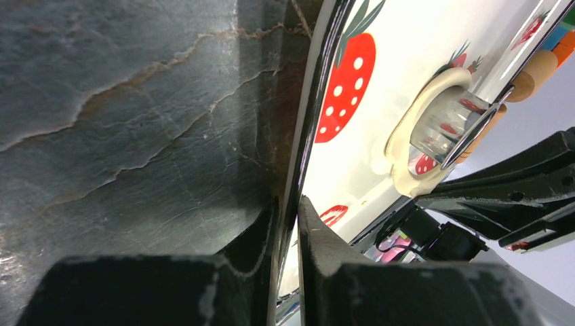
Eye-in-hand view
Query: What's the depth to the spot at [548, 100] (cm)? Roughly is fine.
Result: Around 62 cm
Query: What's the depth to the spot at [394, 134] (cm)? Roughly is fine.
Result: Around 21 cm
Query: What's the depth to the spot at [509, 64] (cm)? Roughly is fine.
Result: Around 34 cm
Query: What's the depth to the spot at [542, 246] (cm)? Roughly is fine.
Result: Around 24 cm
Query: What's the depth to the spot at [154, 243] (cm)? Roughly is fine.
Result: Around 11 cm
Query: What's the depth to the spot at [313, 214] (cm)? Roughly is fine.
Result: Around 11 cm
